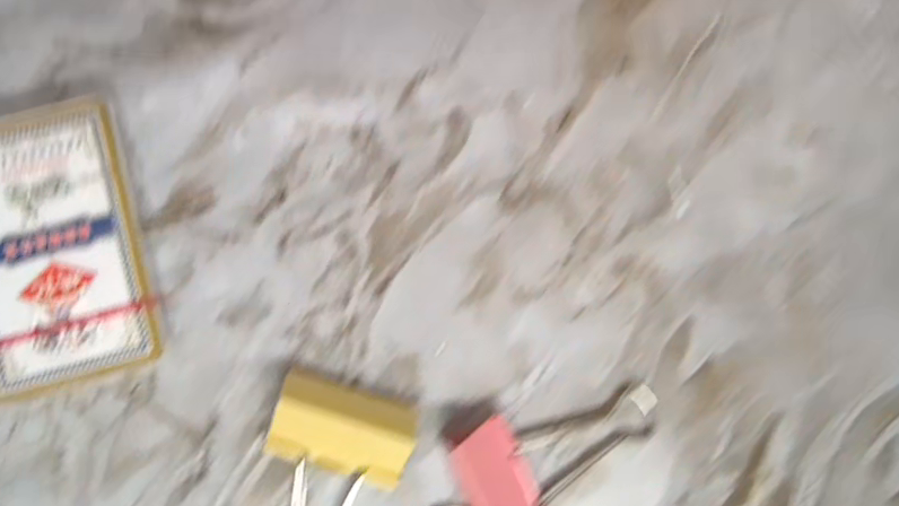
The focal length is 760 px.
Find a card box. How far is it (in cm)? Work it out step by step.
Location: (52, 245)
Edge pixels: (20, 110), (80, 378)
Span in pixels = sqrt((80 - 20)**2 + (378 - 110)**2) = 275 px
Physical span ~ 9.1 cm
Distance = focal length * physical span / span in pixels = 760 * 9.1 / 275 = 25.1 cm
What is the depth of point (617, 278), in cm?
30.1
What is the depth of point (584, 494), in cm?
29.5
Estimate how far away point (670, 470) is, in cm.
29.9
